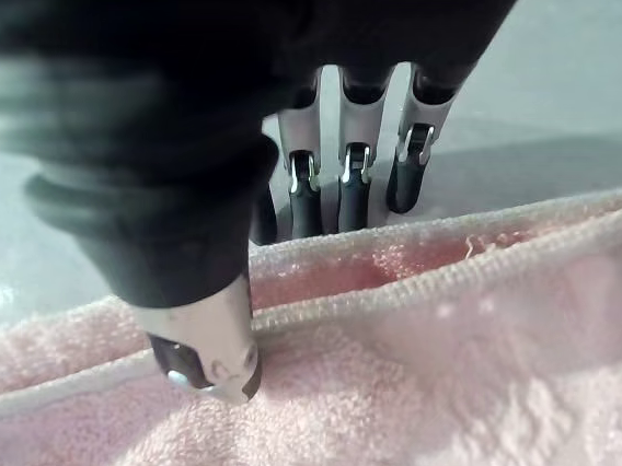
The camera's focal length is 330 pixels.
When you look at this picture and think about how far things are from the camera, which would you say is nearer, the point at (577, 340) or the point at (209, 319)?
point at (209, 319)

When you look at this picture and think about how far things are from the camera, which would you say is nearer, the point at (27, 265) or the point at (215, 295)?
point at (215, 295)

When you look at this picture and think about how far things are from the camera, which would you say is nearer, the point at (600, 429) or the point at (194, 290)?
point at (194, 290)

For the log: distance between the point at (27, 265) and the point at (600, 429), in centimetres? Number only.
23.4

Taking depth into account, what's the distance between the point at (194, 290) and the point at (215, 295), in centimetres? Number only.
0.5

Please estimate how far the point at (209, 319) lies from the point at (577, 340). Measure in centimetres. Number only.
13.6

